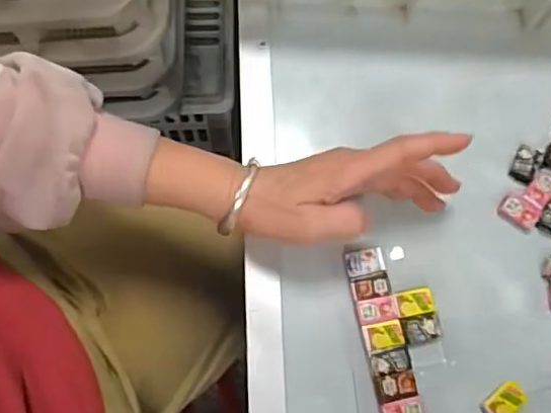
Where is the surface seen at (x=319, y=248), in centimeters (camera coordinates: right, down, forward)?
(3.1, 2.9, 39.7)

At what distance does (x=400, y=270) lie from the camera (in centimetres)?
40.2

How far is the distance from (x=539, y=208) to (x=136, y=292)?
0.312 meters

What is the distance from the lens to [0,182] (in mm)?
333

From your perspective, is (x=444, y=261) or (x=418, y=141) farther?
(x=444, y=261)

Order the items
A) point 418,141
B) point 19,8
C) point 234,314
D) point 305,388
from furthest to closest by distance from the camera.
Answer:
point 234,314 > point 19,8 > point 305,388 > point 418,141

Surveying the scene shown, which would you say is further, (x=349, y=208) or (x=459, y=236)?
(x=459, y=236)

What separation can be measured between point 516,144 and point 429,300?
5.50 inches

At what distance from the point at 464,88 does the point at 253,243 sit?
20.3cm

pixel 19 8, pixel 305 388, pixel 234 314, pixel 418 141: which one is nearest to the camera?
pixel 418 141

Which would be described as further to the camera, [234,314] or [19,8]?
[234,314]

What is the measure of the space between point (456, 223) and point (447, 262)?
0.030 m

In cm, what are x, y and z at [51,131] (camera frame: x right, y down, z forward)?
(-12.9, -4.4, 32.6)

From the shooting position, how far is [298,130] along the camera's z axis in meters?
0.454

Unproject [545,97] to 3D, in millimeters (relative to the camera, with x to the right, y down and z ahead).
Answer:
(208, -84, 441)

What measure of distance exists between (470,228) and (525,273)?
0.048m

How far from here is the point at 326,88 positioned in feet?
1.470

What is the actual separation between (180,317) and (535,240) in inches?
11.03

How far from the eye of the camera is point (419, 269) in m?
0.404

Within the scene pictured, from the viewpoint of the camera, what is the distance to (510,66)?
0.453m

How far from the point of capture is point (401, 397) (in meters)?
0.369

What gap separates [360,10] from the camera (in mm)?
469

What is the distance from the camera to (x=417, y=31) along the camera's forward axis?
0.471 metres
